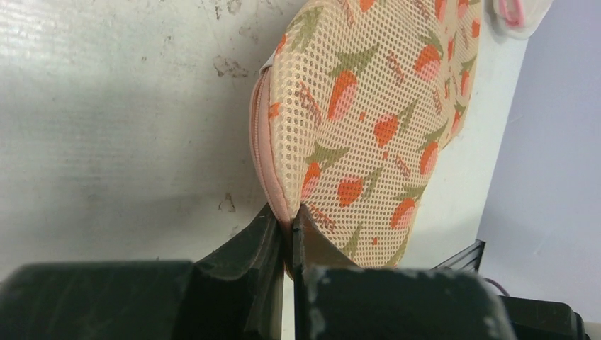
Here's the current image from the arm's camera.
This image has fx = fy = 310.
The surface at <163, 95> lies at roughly 5.8 in from the camera.
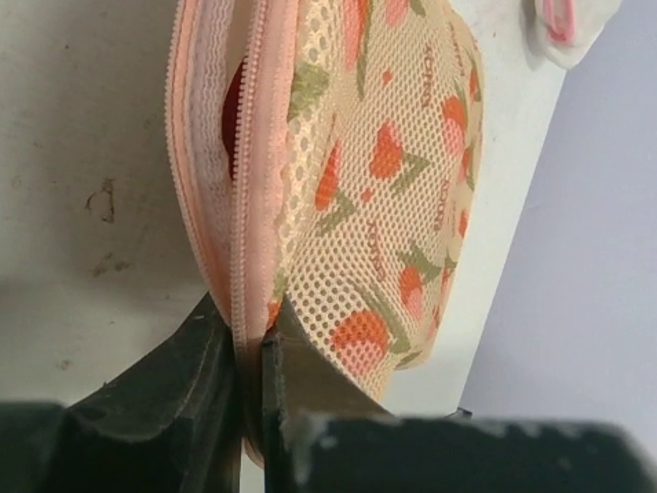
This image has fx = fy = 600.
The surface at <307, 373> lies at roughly 3.6 in from the camera.
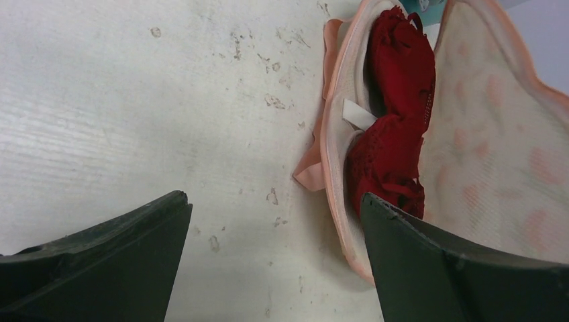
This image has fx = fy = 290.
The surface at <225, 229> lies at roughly 8.1 in from the camera.
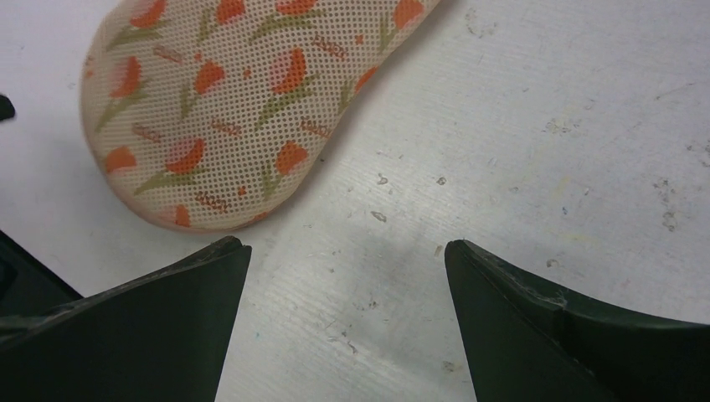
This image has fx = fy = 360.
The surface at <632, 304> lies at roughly 7.5 in from the camera.
